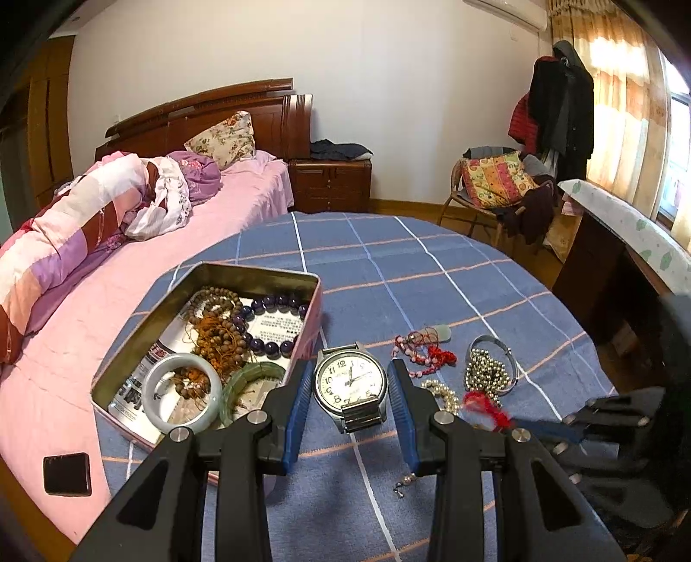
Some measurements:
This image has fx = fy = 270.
### Work out how far the spot at x=368, y=367 is from the camera's viewpoint. [cm] Number only.
11.9

### Tell me the distance between the watch @ x=351, y=383 and the spot at x=446, y=422. [cm] Number only.
5.1

### Using depth, how far is the spot at x=492, y=230 from the spot at x=293, y=398 (cm)? Number only.
155.1

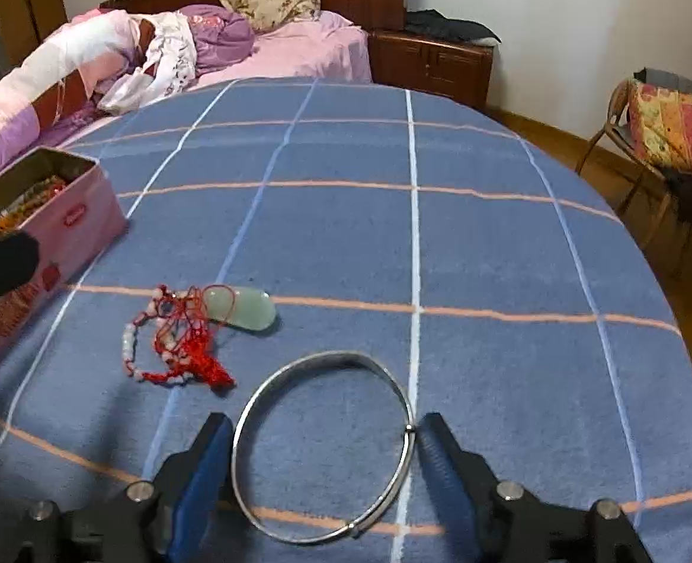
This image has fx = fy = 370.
### Work out how far the blue checked tablecloth @ x=391, y=242 is from the camera's viewpoint. [cm] Number only.
18.2

### Tell me the distance between the spot at x=510, y=525 and the spot at x=81, y=184. [cm] Number only.
24.0

### Using depth, how far is the spot at x=243, y=514 from the pale green jade pendant @ x=243, y=308 (cm)? Number only.
8.2

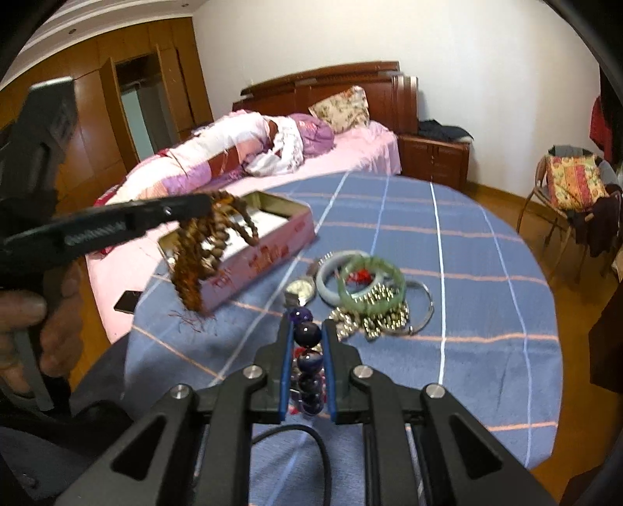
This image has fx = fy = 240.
### Work out how far the round-faced watch @ x=300, y=290 is from the camera's viewpoint. [cm] Number only.
26.1

### Tell me the distance between the round-faced watch @ x=300, y=290 and the blue checked tablecloth @ x=467, y=292. [cm] Number only.
18.8

### Using depth, how far is the spot at x=257, y=272 from the spot at x=446, y=410 (cm)? Number only.
26.0

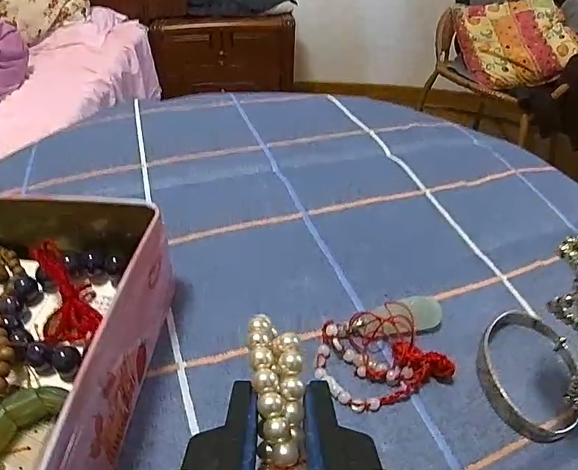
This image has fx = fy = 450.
### Work out how far the open pink tin @ x=125, y=397 is from the camera's viewpoint. [cm] Number only.
15.7

### Tell me the distance between the blue checked bedspread @ x=345, y=184 and the spot at x=521, y=256. [cm] Number only.
12.6

### Using depth, how far is the open pink tin @ x=125, y=397 from the spot at x=482, y=352 (cm)? Number only.
15.6

